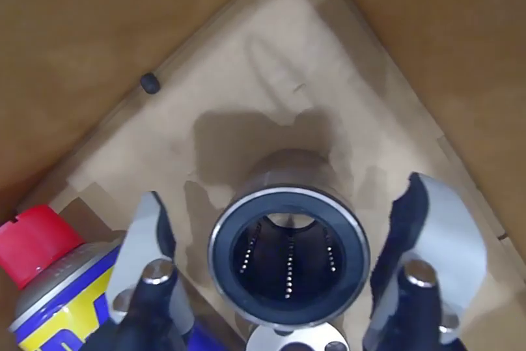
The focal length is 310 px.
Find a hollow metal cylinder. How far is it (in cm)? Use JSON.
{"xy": [288, 249], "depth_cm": 13.8}
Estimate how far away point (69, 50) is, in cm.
9.5
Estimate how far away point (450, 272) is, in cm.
8.0
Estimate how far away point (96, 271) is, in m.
0.133
